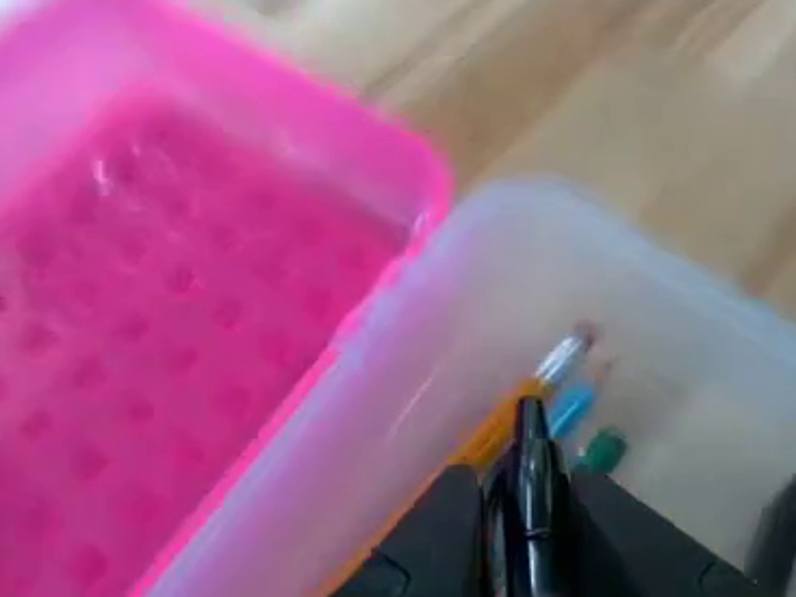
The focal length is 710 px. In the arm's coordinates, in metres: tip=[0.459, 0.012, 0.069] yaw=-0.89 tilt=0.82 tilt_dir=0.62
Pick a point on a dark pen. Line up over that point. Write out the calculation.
Dark pen: at (534, 556)
Going straight down, the gripper lands at: (536, 506)
Gap right in the image ≈ -0.003 m
Gap up in the image ≈ -0.012 m
Image right, in the arm's axes = (cos(yaw), sin(yaw)) = (cos(-0.89), sin(-0.89)) = (0.629, -0.777)
Image up, in the arm's axes = (-sin(yaw), cos(yaw)) = (0.777, 0.629)
Move = gap right · image right + gap up · image up = -0.003 · (0.629, -0.777) + (-0.012) · (0.777, 0.629) = (-0.011, -0.005) m
Goal = tip + move = (0.459, 0.012) + (-0.011, -0.005) = (0.448, 0.007) m
Length of the move = √((-0.011)² + (-0.005)²) = 0.012 m
Already lined up (within 0.02 m)? 0.012 < 0.02, so yes
